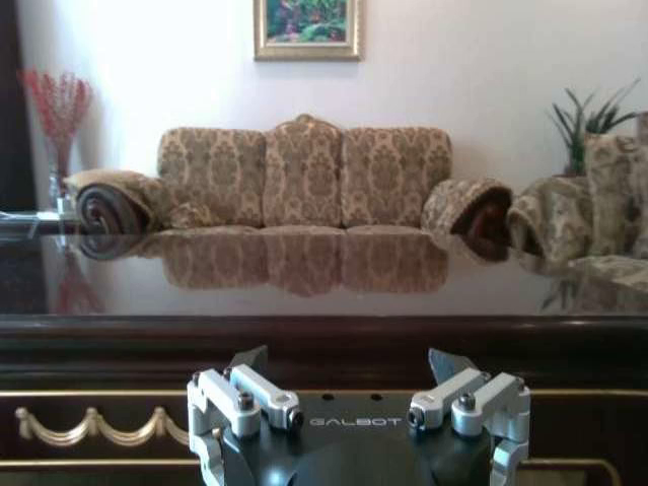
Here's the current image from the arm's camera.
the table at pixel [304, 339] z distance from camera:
0.51 m
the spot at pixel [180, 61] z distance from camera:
2.57 m
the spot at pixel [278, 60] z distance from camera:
2.54 m
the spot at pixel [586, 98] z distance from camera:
2.51 m
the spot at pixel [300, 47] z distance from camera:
2.52 m
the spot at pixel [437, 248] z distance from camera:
1.03 m
